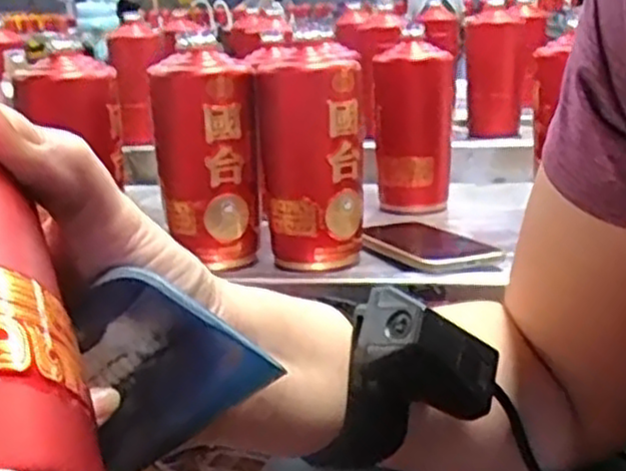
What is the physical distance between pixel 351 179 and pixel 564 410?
0.980 feet

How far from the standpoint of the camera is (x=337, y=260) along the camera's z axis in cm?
62.8

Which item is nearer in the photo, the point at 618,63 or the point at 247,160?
the point at 618,63

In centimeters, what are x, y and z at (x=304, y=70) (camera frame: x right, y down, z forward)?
(-0.6, -13.3, 61.6)

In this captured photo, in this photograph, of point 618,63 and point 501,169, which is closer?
point 618,63

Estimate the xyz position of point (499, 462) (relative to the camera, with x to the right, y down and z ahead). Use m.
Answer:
(0.090, 0.110, 0.366)

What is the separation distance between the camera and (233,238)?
2.084 ft

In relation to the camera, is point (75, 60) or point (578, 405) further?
point (75, 60)

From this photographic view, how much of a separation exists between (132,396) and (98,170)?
0.073 m

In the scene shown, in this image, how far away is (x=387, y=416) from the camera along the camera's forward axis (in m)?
0.311

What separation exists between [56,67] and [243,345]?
476 mm

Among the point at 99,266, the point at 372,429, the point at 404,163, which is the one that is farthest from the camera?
the point at 404,163

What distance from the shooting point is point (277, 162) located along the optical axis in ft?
2.075

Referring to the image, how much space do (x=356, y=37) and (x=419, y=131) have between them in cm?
36.7

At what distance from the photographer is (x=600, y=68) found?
28.6 cm

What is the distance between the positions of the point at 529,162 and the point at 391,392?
0.761 metres

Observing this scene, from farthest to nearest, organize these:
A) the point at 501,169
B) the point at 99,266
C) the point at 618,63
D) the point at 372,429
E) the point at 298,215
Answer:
the point at 501,169 > the point at 298,215 > the point at 372,429 > the point at 618,63 > the point at 99,266

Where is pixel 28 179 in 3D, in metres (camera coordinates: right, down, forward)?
(-0.077, -0.015, 0.208)

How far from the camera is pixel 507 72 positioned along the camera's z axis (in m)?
1.092

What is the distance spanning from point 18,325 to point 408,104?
68.2cm

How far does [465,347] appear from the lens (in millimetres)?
291

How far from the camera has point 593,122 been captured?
0.288m

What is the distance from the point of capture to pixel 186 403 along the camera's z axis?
0.246 m
